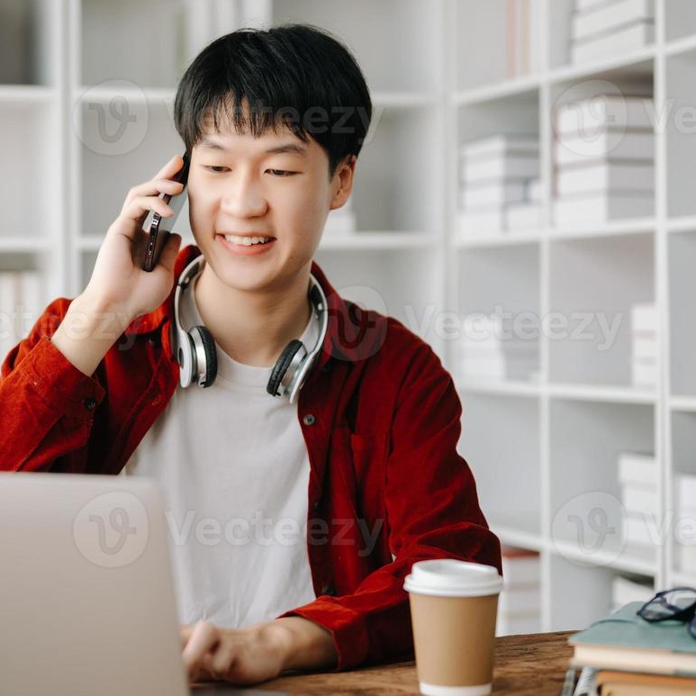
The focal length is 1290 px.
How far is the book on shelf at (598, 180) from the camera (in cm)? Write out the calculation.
Edge pixels: (555, 180), (654, 175)
True size ≈ 23.6 cm
Size in pixels = √((654 − 555)² + (180 − 175)²) = 99 px
Depth = focal length × true size / size in pixels = 1290 × 23.6 / 99 = 307.5 cm
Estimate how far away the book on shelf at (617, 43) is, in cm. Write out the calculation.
Edge pixels: (570, 54), (654, 32)
True size ≈ 20.6 cm
Size in pixels = √((654 − 570)² + (54 − 32)²) = 87 px
Depth = focal length × true size / size in pixels = 1290 × 20.6 / 87 = 305.4 cm
